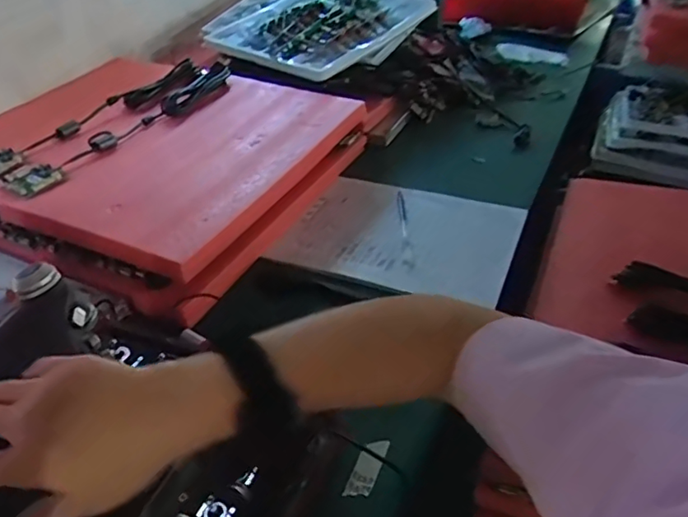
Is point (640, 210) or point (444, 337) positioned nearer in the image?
point (444, 337)

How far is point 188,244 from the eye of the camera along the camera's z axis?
579 mm

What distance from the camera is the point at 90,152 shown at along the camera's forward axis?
2.311 feet

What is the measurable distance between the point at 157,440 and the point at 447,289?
424 millimetres

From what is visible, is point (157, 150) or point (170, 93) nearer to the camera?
point (157, 150)

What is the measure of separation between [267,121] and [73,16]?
0.41 meters

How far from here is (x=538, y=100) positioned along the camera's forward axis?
1.01 meters

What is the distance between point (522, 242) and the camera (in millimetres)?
872

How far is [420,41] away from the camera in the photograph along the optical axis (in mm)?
1062

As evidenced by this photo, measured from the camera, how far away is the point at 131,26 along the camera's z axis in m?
1.03

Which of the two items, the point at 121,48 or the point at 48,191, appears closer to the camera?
the point at 48,191

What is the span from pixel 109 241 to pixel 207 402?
334 millimetres

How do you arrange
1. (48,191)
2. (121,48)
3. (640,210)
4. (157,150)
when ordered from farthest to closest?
1. (121,48)
2. (640,210)
3. (157,150)
4. (48,191)

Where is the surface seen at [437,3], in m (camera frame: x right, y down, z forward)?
(0.177, -0.482, 1.067)

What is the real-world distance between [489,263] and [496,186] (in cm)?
26.0

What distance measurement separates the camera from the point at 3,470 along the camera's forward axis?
0.31 m

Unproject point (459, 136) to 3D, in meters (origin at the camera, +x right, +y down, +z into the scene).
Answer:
(0.183, -0.193, 0.891)

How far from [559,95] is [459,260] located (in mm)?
506

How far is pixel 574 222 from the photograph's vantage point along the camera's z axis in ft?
2.79

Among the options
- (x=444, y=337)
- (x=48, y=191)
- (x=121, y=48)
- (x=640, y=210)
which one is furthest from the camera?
(x=121, y=48)

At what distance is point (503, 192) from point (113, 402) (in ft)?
2.39

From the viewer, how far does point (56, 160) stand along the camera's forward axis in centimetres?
69.0

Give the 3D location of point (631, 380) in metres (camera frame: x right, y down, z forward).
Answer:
(0.147, 0.063, 0.289)
